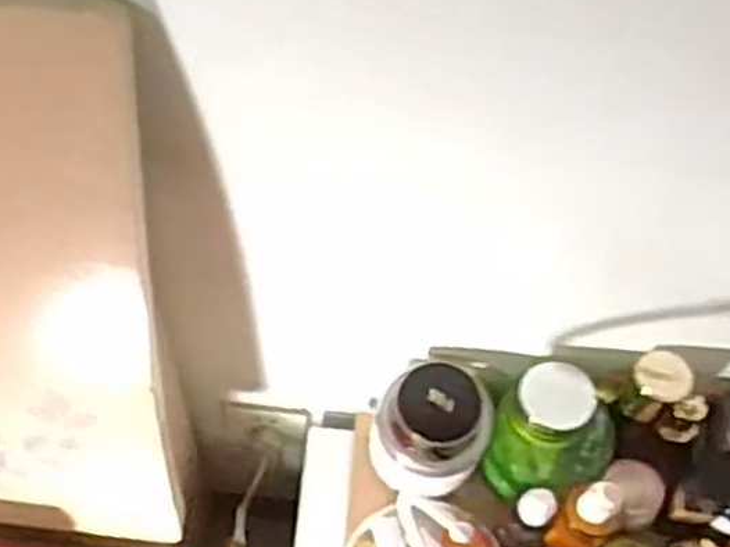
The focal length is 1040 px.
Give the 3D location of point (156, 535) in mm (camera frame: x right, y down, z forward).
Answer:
(-183, 230, 884)

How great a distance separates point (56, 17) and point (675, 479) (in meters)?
0.645

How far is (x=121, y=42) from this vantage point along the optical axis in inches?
21.09

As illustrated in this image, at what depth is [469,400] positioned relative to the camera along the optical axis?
34.10 inches

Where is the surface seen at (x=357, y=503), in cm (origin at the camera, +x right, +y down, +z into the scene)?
(-0.7, 21.1, 94.1)

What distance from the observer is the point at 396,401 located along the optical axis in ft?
2.895

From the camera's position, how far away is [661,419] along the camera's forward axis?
0.919 metres

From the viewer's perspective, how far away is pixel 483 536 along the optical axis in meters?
0.922

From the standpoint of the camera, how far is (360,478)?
94.9cm

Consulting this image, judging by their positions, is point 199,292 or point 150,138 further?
point 199,292

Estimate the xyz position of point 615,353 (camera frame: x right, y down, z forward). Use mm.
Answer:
(198, 65, 850)

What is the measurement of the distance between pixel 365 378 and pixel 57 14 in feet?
1.956

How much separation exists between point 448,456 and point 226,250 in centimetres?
27.2

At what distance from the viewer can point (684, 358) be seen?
0.868 m

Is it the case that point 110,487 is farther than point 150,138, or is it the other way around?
point 110,487

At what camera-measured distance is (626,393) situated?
86.8cm

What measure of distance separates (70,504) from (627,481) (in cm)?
48.8

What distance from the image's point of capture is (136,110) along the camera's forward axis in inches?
22.56

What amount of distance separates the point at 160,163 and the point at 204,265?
15.4cm

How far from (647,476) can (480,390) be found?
17.4cm
